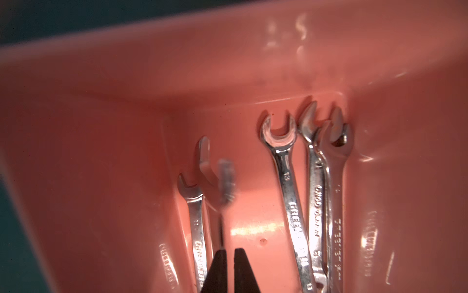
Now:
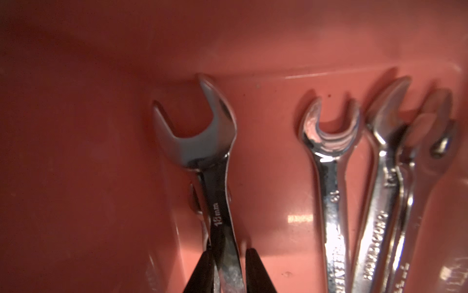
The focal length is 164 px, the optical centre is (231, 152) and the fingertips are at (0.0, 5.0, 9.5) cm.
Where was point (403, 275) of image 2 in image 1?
[338, 228]
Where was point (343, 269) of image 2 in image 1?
[300, 227]
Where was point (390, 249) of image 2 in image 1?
[326, 210]
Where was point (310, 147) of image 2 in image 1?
[268, 146]
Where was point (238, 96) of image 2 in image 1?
[217, 118]
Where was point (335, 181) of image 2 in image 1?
[286, 166]
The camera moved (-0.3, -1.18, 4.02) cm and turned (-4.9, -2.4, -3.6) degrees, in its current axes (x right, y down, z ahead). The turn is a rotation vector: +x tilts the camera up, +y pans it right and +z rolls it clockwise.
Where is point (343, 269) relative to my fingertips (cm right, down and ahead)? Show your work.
Match in image 1: (300, 227)
Lens distortion: small
Without the rotation = (300, 227) rotated by (4.9, 2.4, 3.6) degrees = (301, 216)
Disparity in y = 216 − 269 = -53 px
Pixels from centre = 216 − 152 = 64 px
Depth = (focal length × move down − pixels from centre × move ahead) / disparity = (164 × (-1.18) − 64 × 4.02) / (-53) = (-193.52 − 257.28) / (-53) = -450.8 / (-53) = 8.5 cm
Right of the camera ≈ 5.8 cm
Down from the camera ≈ 5.7 cm
Offset = (right, down, depth) − fingertips = (5.8, 5.7, 8.5) − (0.0, 5.0, 9.5) = (5.8, 0.7, -1.0) cm
Between the fingers? no
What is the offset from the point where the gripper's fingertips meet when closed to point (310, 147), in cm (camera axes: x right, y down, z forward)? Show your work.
Match in image 1: (268, 146)
Lens distortion: small
Without the rotation = (268, 146) rotated by (4.9, 2.4, 3.6) degrees = (276, 134)
Disparity in x = 276 − 310 = -34 px
Pixels from centre = 276 − 231 = 45 px
Depth = (focal length × move right − pixels from centre × move ahead) / disparity = (164 × (-0.3) − 45 × 4.02) / (-34) = (-49.2 − 180.9) / (-34) = -230.1 / (-34) = 6.8 cm
Right of the camera = (x − centre x) × depth / focal length = (310 − 231) × 6.8 / 164 = 3.3 cm
Down from the camera = (y − centre y) × depth / focal length = (147 − 152) × 6.8 / 164 = -0.2 cm
Offset = (right, down, depth) − fingertips = (3.3, -0.2, 6.8) − (0.0, 5.0, 9.5) = (3.3, -5.2, -2.7) cm
Between the fingers? no
